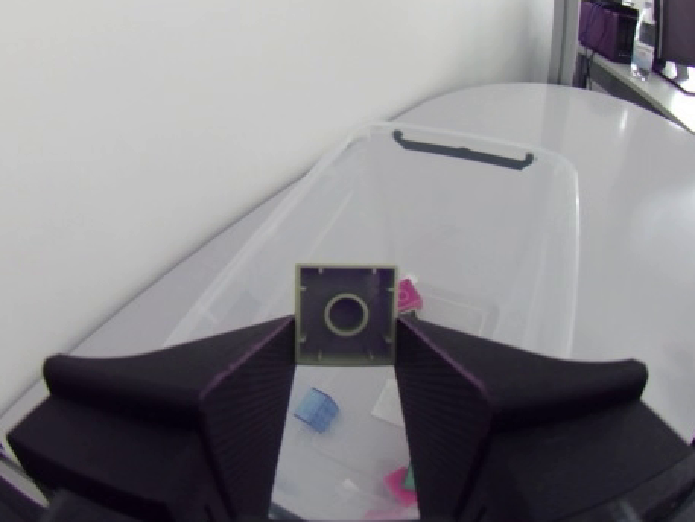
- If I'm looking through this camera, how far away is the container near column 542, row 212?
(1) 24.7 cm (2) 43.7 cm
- (1)
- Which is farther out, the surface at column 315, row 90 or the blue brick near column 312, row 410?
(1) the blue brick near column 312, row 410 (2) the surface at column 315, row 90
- (2)
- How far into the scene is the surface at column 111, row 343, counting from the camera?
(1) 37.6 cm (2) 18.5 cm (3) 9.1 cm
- (1)
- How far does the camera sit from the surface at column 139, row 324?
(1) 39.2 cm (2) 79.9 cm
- (1)
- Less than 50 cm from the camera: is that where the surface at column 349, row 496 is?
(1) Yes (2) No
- (1)
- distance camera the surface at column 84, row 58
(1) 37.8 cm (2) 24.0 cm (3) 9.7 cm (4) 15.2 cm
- (2)
